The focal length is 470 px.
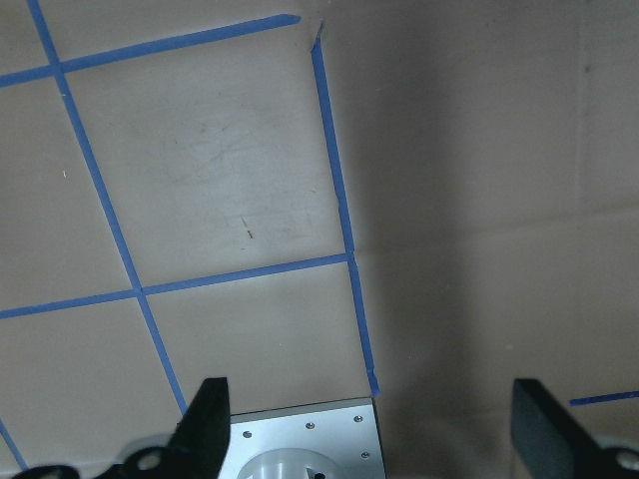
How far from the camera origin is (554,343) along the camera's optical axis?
0.55m

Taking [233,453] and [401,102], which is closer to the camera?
[401,102]

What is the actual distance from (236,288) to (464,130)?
293 mm

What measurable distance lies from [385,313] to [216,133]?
0.27 meters

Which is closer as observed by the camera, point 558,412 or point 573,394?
point 558,412

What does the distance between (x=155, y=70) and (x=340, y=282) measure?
0.28m

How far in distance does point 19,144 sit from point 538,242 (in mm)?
540

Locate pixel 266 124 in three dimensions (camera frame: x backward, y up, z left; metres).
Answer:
(-0.451, 0.111, 0.060)

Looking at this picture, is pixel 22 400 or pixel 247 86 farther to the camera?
pixel 22 400

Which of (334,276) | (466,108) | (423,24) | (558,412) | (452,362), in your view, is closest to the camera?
(558,412)

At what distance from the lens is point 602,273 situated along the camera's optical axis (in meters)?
0.51

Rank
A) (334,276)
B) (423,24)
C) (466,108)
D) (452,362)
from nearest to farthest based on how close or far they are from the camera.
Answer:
(423,24)
(466,108)
(334,276)
(452,362)

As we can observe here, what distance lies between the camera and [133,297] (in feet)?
1.72

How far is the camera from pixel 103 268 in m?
0.51

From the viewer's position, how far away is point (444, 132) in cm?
45.3

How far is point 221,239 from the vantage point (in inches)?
19.61

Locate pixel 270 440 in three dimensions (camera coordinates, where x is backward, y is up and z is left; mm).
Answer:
(-585, -254, 73)

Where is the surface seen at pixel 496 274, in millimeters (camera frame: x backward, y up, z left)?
(-512, -40, -185)

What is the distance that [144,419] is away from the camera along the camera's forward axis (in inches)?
23.36

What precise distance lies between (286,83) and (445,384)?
395 millimetres

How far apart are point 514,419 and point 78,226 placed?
0.48m

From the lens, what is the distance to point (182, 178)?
0.47m

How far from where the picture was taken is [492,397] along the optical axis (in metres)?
0.58
